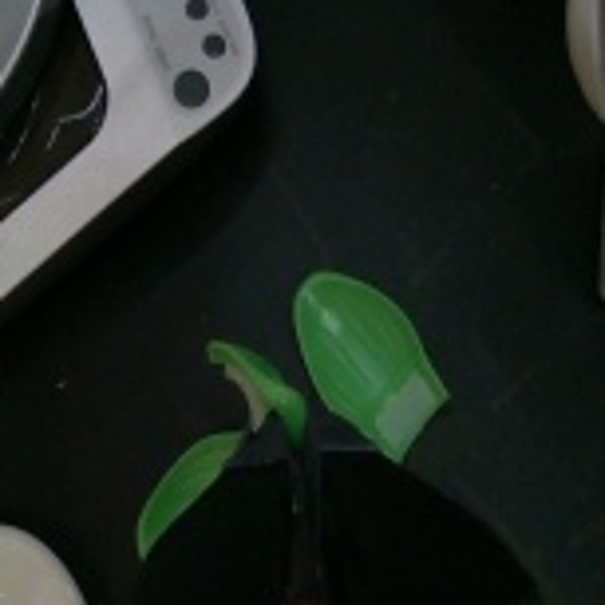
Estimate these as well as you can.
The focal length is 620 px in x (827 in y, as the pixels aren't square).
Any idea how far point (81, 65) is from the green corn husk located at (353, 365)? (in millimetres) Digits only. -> 126
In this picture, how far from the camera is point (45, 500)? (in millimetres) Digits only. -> 213
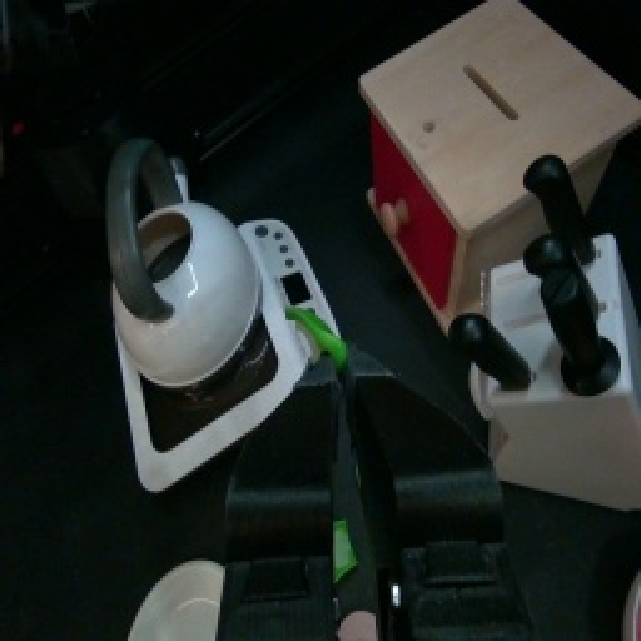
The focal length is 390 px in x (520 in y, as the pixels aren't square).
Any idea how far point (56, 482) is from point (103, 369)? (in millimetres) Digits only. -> 88
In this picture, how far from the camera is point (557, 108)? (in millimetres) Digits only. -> 286
